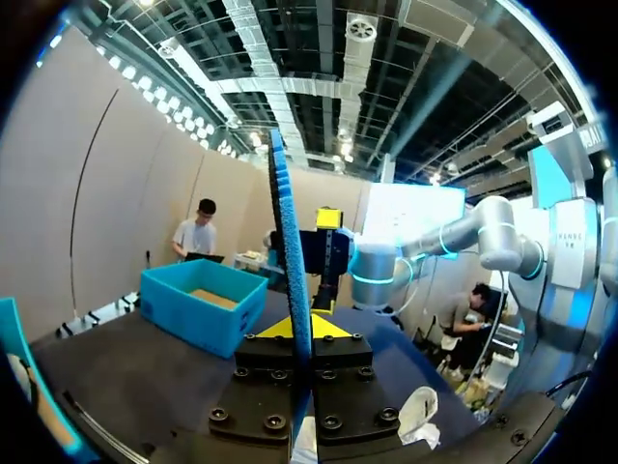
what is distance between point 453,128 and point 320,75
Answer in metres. 3.71 m
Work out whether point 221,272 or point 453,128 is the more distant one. Point 453,128
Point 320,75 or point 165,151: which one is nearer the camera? Point 165,151
